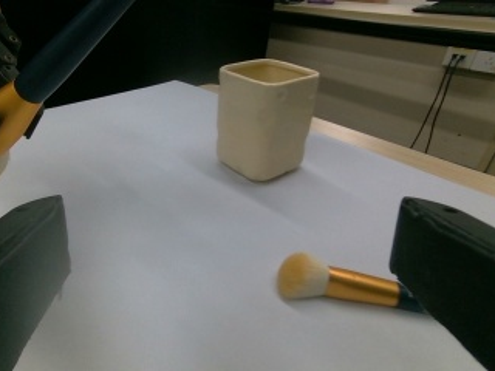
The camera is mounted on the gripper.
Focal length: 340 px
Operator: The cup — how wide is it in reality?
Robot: About 93 mm
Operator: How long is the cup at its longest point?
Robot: About 139 mm
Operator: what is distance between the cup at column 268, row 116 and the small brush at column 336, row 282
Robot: About 160 mm
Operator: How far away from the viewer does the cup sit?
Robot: About 315 mm
